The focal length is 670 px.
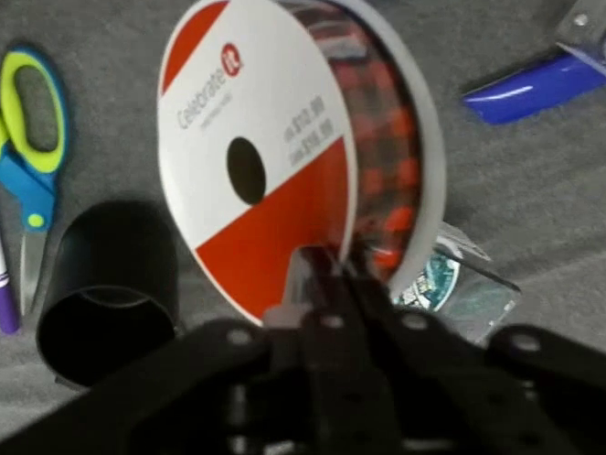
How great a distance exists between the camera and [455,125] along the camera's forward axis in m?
0.461

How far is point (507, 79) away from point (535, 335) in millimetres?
341

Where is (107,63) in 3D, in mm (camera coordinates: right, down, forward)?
(-120, -100, 398)

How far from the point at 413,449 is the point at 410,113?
0.093m

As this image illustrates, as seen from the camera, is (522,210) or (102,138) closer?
(102,138)

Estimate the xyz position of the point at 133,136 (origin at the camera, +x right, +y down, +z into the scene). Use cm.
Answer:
(-11.0, -5.9, 42.8)

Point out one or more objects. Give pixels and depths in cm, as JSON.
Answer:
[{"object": "mug", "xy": [113, 255], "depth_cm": 40.1}, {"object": "ribbon spool", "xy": [256, 135], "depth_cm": 18.4}]

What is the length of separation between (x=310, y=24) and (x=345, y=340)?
82mm

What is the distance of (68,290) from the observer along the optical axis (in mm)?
373

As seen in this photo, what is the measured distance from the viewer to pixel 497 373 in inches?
4.27

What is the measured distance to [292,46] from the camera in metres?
0.165

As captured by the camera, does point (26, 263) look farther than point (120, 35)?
Yes

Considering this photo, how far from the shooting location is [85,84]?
403mm

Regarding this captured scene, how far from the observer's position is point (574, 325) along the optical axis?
0.581m

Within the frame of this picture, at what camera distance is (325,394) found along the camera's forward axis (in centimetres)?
9.8

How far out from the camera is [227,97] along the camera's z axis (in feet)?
0.629

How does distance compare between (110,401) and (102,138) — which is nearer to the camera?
(110,401)

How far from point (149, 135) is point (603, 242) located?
34.8 cm
